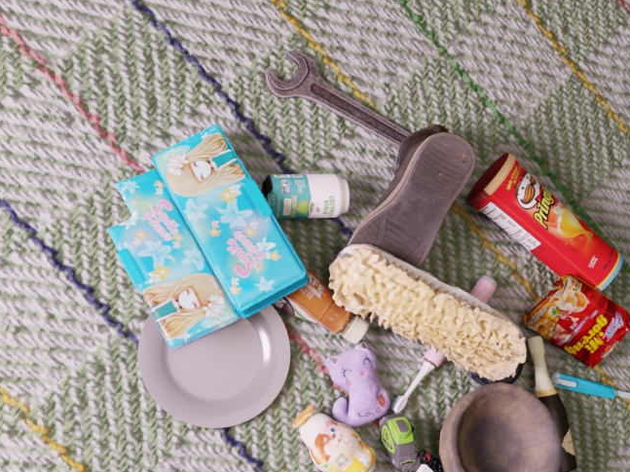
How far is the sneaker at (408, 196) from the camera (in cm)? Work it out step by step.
Edge pixels: (451, 132), (387, 252)
Real span parallel to the image plane ≈ 17.4 cm
Span in the image = √((451 - 387)² + (252 - 132)²) = 136 px
Focal length ≈ 890 px
Depth = focal length × real span / span in the image = 890 × 17.4 / 136 = 113.9 cm
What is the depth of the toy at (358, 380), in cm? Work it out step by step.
Edge pixels: (342, 352), (366, 423)
Real span parallel to the image plane ≈ 9.4 cm
Span in the image = √((366 - 342)² + (423 - 352)²) = 75 px
Depth = focal length × real span / span in the image = 890 × 9.4 / 75 = 111.5 cm
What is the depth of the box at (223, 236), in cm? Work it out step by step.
Edge pixels: (156, 152), (247, 317)
Real span parallel to the image plane ≈ 22.0 cm
Span in the image = √((247 - 156)² + (317 - 152)²) = 188 px
Depth = focal length × real span / span in the image = 890 × 22.0 / 188 = 104.1 cm
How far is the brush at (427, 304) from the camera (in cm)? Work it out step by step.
Edge pixels: (331, 263), (525, 361)
Real span parallel to the image plane ≈ 26.9 cm
Span in the image = √((525 - 331)² + (361 - 263)²) = 217 px
Depth = focal length × real span / span in the image = 890 × 26.9 / 217 = 110.3 cm
